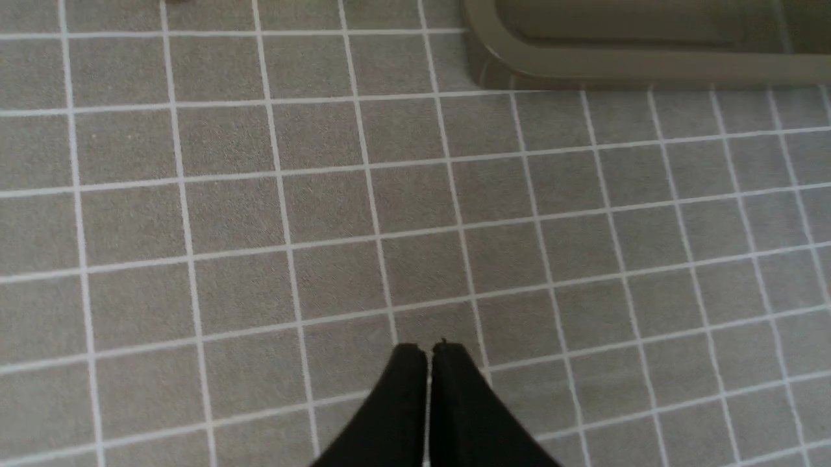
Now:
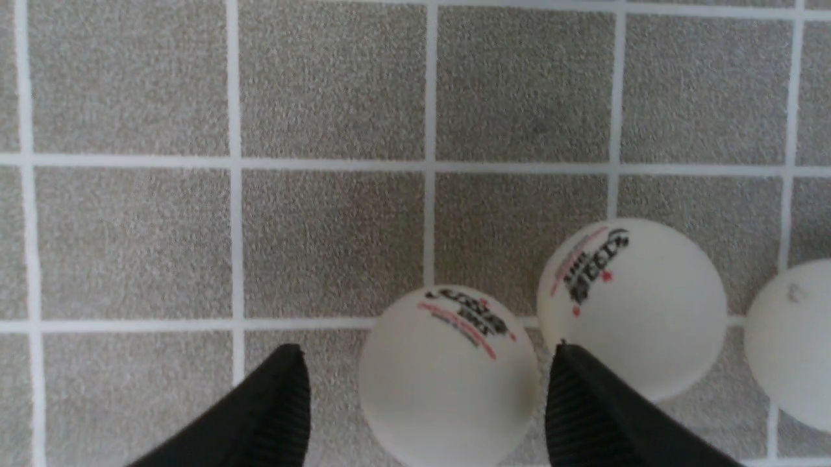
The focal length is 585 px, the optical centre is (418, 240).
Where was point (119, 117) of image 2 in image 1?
out of view
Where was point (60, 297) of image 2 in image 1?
out of view
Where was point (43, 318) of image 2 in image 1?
out of view
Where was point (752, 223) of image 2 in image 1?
out of view
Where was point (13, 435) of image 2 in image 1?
out of view
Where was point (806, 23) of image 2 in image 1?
out of view
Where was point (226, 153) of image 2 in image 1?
out of view
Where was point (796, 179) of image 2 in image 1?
out of view
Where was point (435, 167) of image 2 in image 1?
out of view
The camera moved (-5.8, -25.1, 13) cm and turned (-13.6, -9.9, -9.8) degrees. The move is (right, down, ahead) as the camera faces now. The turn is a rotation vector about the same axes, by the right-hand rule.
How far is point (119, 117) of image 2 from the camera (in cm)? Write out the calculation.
Match in image 1: out of view, so can't triangulate
Depth ≈ 14.1 cm
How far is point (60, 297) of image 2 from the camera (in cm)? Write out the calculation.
Match in image 1: out of view, so can't triangulate
Depth ≈ 14.4 cm
